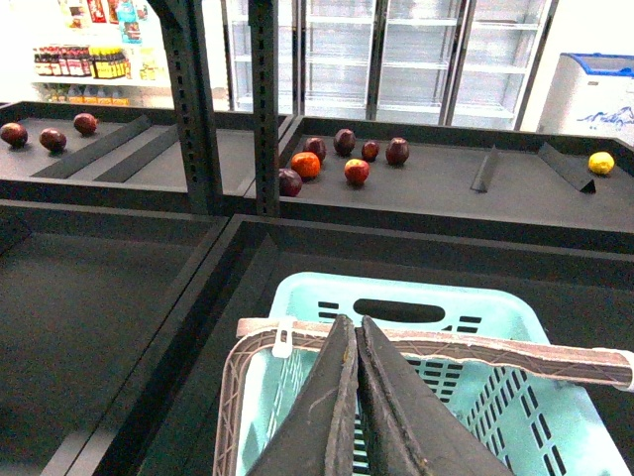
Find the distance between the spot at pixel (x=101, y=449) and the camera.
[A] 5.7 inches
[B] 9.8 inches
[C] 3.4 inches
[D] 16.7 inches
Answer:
[D]
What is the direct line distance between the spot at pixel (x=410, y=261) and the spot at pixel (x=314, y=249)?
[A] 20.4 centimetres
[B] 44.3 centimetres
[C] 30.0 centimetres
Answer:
[A]
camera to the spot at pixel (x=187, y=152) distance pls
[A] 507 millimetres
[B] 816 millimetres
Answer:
[B]
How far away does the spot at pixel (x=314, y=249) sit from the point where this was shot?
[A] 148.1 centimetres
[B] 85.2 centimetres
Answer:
[B]
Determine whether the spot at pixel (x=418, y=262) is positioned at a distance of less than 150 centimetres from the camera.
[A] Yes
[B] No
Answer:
[A]
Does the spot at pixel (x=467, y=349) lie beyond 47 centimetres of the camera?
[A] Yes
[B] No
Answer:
[B]
